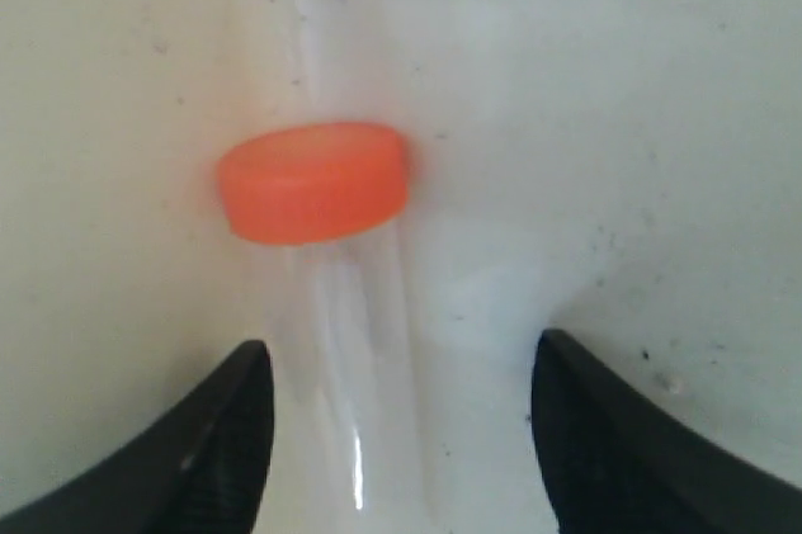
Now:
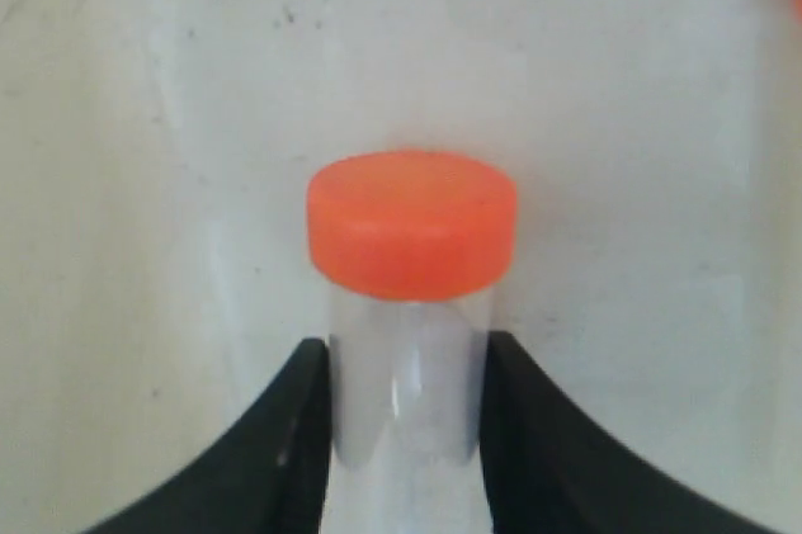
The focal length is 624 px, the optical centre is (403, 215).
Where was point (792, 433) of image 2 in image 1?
out of view
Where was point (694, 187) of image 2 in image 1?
out of view
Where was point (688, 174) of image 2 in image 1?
out of view
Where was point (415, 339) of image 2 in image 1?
moved
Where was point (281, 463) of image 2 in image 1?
on the gripper
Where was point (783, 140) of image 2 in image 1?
out of view
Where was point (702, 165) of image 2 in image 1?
out of view
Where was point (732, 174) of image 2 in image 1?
out of view
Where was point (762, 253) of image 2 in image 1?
out of view
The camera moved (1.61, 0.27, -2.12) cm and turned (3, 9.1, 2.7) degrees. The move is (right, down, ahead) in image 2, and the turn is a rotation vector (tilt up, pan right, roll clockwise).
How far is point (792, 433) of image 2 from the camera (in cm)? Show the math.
Match in image 1: out of view, so can't triangulate
Depth ~ 12.9 cm
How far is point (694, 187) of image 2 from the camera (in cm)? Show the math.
Match in image 1: out of view, so can't triangulate
Depth ~ 11.7 cm
